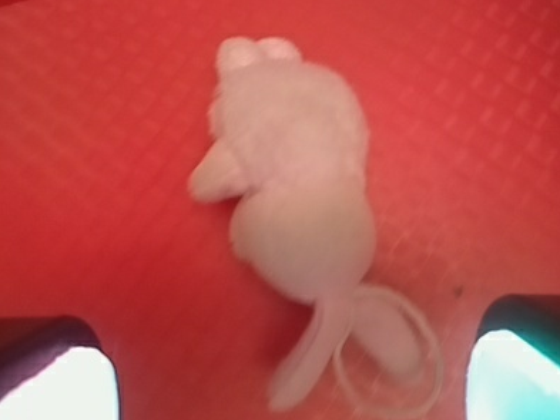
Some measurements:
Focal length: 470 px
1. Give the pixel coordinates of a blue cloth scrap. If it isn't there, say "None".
None
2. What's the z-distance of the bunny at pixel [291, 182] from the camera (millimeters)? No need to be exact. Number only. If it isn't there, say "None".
113
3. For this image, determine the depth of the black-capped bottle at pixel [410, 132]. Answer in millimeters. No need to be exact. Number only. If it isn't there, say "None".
None
